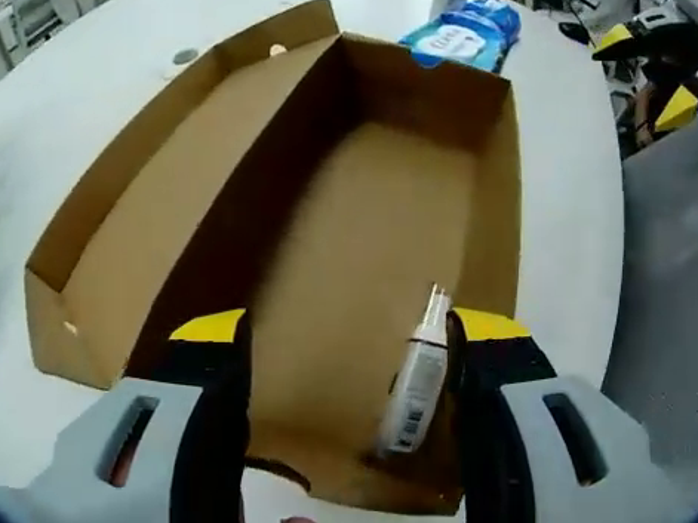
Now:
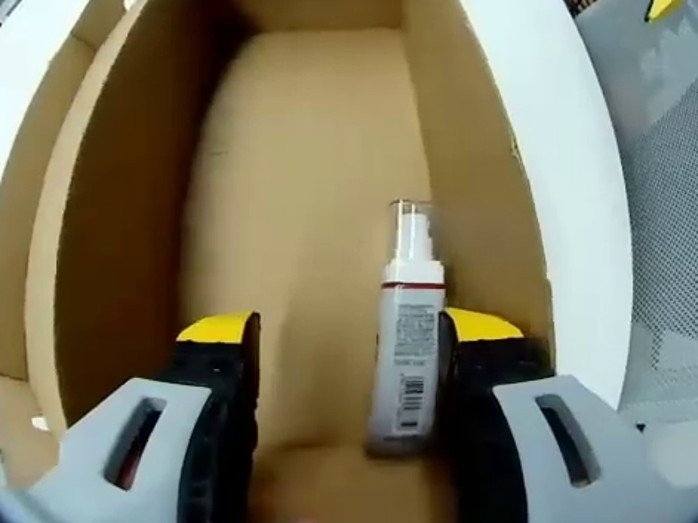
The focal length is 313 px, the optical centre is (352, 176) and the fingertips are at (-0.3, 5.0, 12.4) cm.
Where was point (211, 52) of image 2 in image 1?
[331, 121]
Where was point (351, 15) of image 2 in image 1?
[444, 132]
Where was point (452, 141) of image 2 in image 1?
[484, 252]
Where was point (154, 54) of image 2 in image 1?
[293, 114]
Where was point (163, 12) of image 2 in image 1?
[310, 85]
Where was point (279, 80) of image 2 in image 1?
[378, 164]
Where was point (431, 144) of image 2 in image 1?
[469, 249]
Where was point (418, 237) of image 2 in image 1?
[441, 312]
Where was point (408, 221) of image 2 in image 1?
[437, 299]
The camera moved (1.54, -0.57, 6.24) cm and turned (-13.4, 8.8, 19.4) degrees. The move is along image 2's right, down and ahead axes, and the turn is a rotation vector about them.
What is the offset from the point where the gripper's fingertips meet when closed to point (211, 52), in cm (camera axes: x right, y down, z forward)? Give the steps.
In image 1: (331, 121)
Lens distortion: too large to triangulate
Estimated depth ~ 20.0 cm
Right of the camera ~ -10.4 cm
Down from the camera ~ -9.1 cm
Offset = (right, down, depth) - fingertips = (-10.4, -9.1, 20.0) - (-0.3, 5.0, 12.4) = (-10.1, -14.1, 7.6) cm
If I closed now, would that point be between the fingertips? no
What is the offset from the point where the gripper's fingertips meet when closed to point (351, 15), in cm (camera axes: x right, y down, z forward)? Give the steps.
In image 1: (444, 132)
Lens distortion: too large to triangulate
Estimated depth ~ 21.7 cm
Right of the camera ~ 0.0 cm
Down from the camera ~ -12.3 cm
Offset = (right, down, depth) - fingertips = (0.0, -12.3, 21.7) - (-0.3, 5.0, 12.4) = (0.3, -17.3, 9.3) cm
If I closed now, would that point be between the fingertips? no
